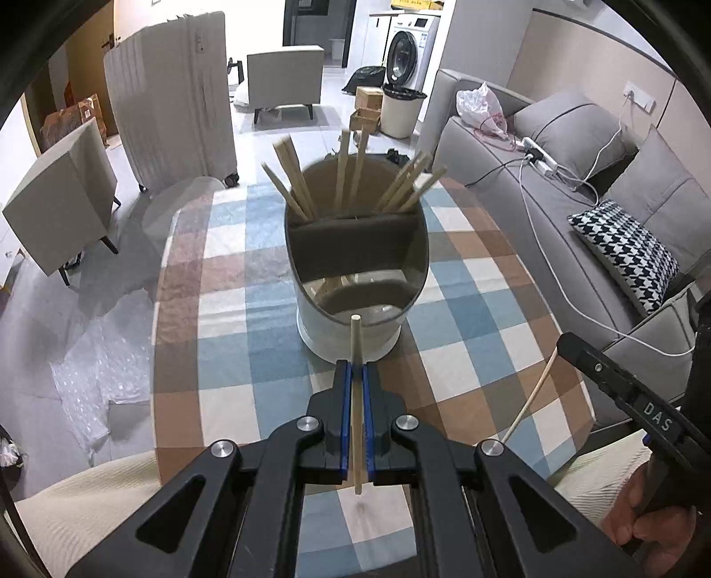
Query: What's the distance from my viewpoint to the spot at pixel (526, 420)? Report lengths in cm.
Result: About 27.7 centimetres from the camera.
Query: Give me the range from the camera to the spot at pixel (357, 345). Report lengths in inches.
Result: Depth: 4.9 inches.
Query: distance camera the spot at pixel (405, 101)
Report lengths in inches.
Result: Somewhere near 44.4 inches.
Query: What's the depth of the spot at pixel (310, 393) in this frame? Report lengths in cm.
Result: About 27.3 centimetres.
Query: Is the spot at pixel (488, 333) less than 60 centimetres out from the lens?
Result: yes
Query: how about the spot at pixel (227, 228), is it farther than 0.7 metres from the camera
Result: no
